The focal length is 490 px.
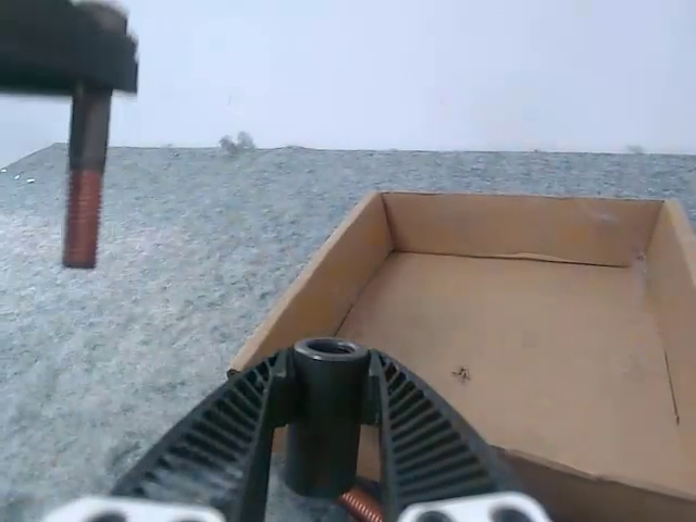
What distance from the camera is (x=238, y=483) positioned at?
79mm

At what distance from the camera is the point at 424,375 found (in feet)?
0.701

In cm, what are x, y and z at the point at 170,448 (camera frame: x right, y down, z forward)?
(-3.2, 3.2, 8.5)

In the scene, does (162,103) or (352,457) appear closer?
(352,457)

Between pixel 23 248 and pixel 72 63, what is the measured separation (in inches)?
13.11

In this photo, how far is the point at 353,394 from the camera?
0.118 m

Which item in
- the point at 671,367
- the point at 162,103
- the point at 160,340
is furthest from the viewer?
the point at 162,103

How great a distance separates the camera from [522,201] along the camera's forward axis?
0.259 metres

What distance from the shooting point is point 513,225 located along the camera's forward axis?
26.7 centimetres

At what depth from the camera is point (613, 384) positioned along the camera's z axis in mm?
195

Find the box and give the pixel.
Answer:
(522, 326)

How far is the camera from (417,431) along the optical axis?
93 mm

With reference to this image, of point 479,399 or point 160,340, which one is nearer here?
point 479,399

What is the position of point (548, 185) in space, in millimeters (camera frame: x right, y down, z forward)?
(133, -54, 344)

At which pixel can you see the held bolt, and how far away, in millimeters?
[84,207], 130 millimeters

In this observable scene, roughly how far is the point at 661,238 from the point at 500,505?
191 mm

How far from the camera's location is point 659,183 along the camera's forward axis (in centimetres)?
32.5

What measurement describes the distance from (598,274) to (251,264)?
20.1cm

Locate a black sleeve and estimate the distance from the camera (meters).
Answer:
(326, 413), 0.116 meters

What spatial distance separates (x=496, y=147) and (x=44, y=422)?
1.172 ft
